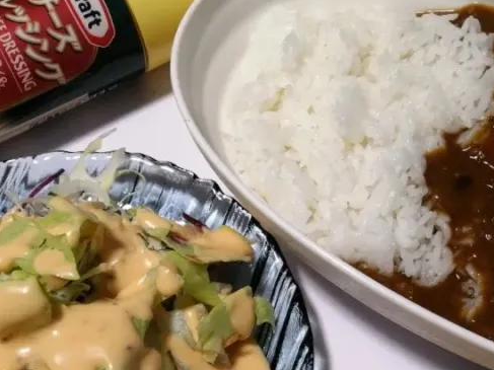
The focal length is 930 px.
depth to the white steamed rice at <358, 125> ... 16.1 in
